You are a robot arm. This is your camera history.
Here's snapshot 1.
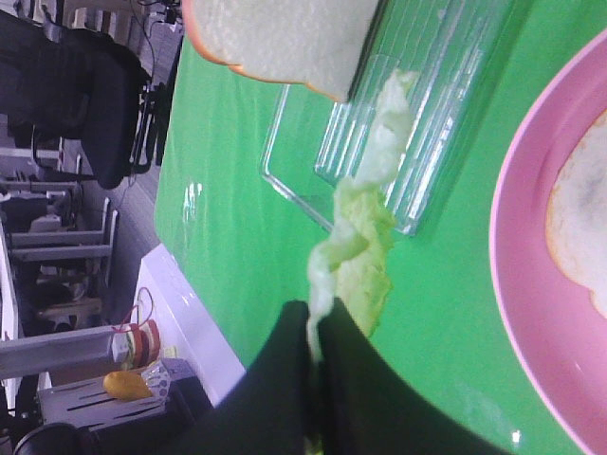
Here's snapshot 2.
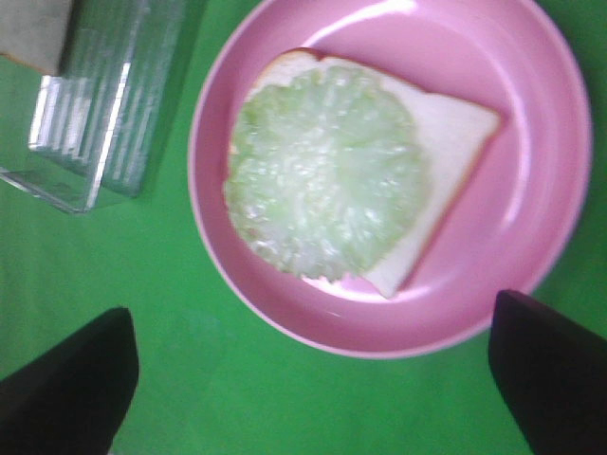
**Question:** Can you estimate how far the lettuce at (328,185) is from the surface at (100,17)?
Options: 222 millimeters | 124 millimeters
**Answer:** 222 millimeters

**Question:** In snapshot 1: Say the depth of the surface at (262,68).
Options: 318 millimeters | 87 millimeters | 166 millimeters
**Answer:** 318 millimeters

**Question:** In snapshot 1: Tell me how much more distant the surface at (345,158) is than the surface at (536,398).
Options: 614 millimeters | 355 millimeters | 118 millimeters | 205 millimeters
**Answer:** 118 millimeters

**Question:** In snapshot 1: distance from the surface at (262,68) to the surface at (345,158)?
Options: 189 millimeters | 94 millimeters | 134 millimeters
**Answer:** 94 millimeters

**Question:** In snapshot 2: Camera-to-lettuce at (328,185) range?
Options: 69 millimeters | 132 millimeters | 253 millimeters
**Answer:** 253 millimeters

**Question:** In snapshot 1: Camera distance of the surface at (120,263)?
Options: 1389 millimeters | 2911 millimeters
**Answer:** 2911 millimeters

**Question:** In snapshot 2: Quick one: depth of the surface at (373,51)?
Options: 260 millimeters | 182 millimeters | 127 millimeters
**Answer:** 260 millimeters

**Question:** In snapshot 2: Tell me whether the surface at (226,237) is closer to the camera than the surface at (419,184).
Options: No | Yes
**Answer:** No

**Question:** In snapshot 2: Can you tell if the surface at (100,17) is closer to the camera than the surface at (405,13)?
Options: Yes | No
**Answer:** No

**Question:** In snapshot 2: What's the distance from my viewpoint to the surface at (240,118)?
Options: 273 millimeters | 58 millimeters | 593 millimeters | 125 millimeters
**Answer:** 273 millimeters

